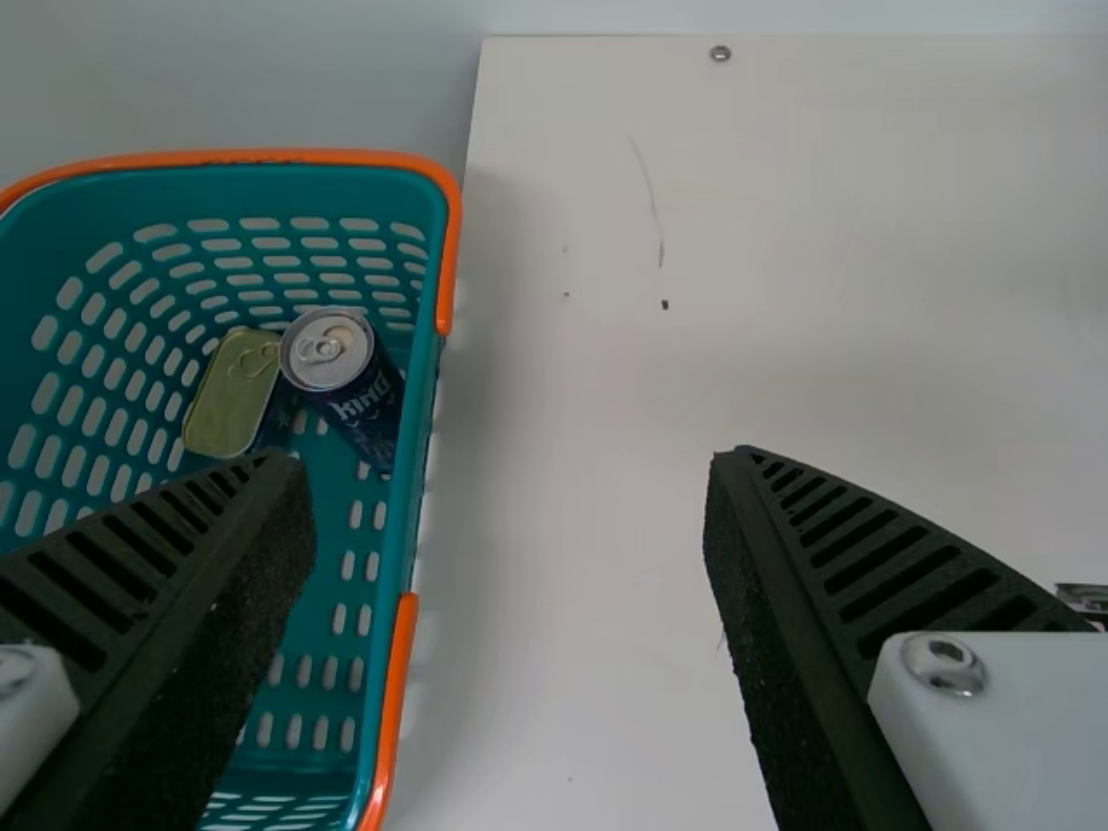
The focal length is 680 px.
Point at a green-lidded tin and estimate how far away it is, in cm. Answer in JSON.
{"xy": [232, 397], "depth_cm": 48.9}
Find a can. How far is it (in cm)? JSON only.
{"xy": [331, 350], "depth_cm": 37.7}
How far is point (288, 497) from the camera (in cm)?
10.7
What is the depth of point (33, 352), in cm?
38.5
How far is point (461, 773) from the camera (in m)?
0.308
